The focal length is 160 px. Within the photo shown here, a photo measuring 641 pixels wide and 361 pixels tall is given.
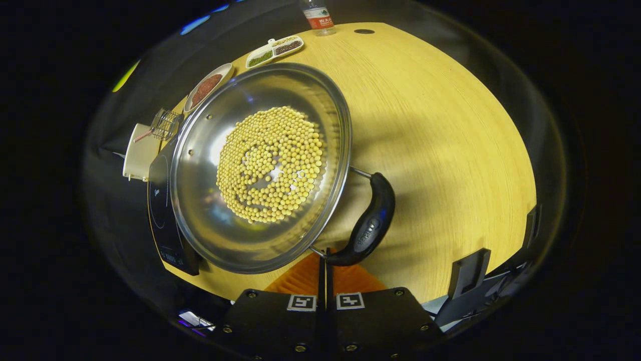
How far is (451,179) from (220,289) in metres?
0.447

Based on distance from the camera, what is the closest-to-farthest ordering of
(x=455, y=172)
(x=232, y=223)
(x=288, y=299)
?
(x=288, y=299)
(x=455, y=172)
(x=232, y=223)

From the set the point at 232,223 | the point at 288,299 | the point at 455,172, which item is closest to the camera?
the point at 288,299

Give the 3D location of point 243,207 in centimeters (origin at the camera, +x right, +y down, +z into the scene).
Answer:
(-10.4, 3.5, 19.3)

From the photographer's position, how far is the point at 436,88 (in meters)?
0.155

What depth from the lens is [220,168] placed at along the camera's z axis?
8.56 inches

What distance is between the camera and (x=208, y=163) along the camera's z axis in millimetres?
218

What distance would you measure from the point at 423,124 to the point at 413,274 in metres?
0.200

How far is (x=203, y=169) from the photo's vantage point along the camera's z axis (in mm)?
215

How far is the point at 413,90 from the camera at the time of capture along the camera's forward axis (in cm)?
16.6

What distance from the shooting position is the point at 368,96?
184mm

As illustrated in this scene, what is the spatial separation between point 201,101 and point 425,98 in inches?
17.87

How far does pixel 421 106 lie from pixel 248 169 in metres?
0.256

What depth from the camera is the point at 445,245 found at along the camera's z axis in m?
0.125

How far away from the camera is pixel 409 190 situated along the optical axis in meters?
0.150

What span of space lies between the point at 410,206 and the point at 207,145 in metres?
0.310

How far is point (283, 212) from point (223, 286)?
25.2 cm

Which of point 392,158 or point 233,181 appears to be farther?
point 233,181

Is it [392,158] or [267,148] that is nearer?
[392,158]

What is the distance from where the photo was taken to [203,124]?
196 millimetres

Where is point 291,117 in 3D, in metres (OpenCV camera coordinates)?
(-0.039, -0.100, 0.191)

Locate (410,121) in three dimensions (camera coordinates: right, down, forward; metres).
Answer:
(0.111, -0.088, 0.162)

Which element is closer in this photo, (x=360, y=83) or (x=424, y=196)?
(x=424, y=196)
